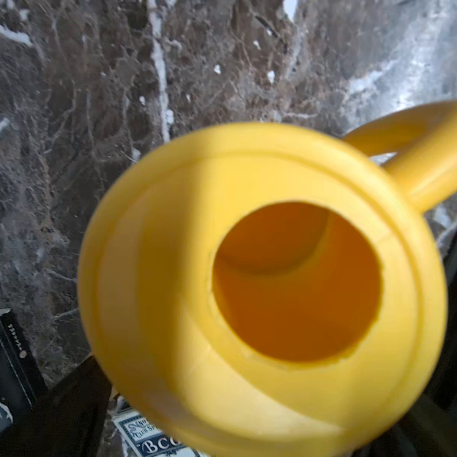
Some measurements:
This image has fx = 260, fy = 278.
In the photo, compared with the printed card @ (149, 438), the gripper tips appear higher.
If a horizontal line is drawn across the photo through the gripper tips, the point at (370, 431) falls below it.
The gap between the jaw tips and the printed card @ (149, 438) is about 8.0in.
